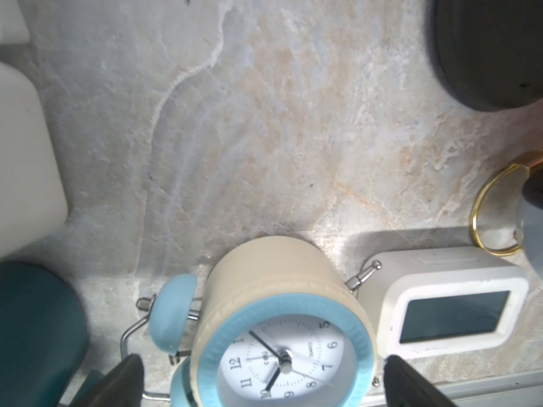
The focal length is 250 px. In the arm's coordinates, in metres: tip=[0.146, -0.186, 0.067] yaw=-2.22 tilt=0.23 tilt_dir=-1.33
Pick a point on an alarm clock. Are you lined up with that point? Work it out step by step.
Alarm clock: at (283, 344)
Where the gripper would land: (264, 340)
Offset right in the picture ≈ 0.009 m
Offset up in the picture ≈ -0.004 m
Picture right, in the arm's axes = (cos(yaw), sin(yaw)) = (cos(-2.22), sin(-2.22)) = (-0.605, -0.797)
Picture up, in the arm's axes = (-sin(yaw), cos(yaw)) = (0.797, -0.605)
Move = offset right × picture right + offset up × picture up = 0.009 × (-0.605, -0.797) + (-0.004) × (0.797, -0.605) = (-0.009, -0.005) m
Target = tip + move = (0.146, -0.186) + (-0.009, -0.005) = (0.137, -0.191) m
Length of the move = √((-0.009)² + (-0.005)²) = 0.010 m
Lined up (within 0.02 m)? 0.010 < 0.02, so yes
